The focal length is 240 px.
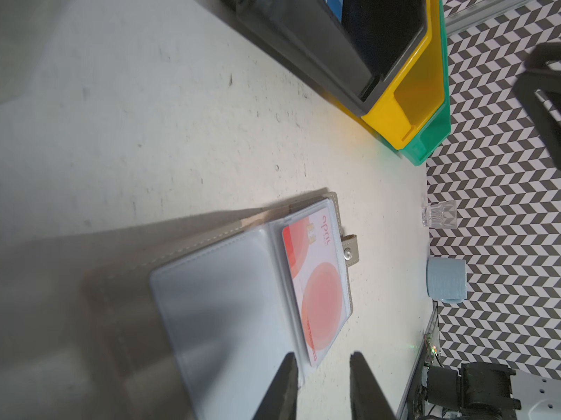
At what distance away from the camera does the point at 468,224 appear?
1.997 ft

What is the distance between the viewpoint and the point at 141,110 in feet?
0.304

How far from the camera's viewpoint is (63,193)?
2.99 inches

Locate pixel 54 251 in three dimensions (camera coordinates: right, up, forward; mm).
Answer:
(-60, -11, 73)

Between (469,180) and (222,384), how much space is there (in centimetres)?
77.2

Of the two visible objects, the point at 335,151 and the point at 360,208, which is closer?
the point at 335,151

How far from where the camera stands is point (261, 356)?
0.386 feet

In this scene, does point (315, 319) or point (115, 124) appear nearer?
point (115, 124)

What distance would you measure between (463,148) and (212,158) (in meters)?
0.761

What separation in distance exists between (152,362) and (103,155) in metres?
0.066

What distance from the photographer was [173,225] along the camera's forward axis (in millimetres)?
97

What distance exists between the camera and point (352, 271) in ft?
0.718

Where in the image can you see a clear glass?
[438,214]

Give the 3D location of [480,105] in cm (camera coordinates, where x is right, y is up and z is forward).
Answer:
(54.7, 27.1, 58.9)

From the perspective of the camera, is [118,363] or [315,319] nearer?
[118,363]

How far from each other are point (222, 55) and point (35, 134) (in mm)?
78

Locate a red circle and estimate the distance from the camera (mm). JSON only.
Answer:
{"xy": [318, 291], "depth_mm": 151}

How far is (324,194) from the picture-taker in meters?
0.178

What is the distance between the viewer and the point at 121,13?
0.092 m
